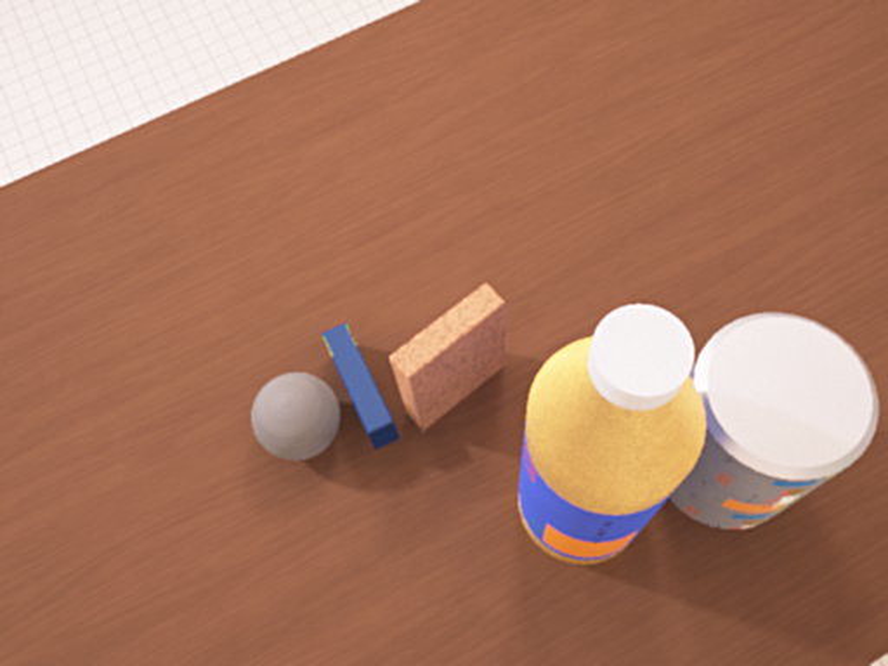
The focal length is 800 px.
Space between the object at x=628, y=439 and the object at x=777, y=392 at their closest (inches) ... 0.4
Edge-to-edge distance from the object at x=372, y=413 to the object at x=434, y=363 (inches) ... 0.4
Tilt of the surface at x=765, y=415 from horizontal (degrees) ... 0
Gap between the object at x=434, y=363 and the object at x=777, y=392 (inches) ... 3.6
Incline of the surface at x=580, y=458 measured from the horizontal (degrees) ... 64
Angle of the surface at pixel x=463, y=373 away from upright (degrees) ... 0
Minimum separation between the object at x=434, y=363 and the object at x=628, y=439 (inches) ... 2.0
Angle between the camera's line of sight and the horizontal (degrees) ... 65
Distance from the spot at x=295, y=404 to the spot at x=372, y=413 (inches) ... 1.6
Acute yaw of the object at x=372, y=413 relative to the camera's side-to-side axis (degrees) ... 64
